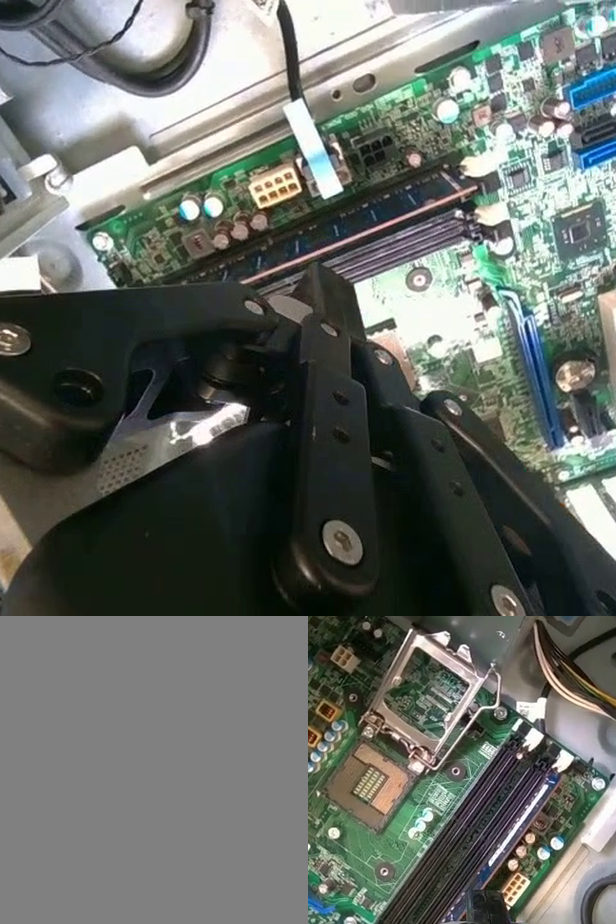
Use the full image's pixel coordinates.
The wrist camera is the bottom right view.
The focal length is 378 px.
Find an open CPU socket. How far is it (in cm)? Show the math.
Pixel: (369, 779)
Endpoints: (341, 765), (397, 804)
Size in the image = sqrt((397 - 341)^2 + (804 - 765)^2) = 68 px
True size: about 4.0 cm
Distance from the camera = focal length * true size / size in the image = 378 * 4.0 / 68 = 22.2 cm
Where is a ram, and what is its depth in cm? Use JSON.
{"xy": [527, 813], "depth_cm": 21.1}
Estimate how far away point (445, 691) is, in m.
0.222
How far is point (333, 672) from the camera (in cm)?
22.2
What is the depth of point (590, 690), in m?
0.219
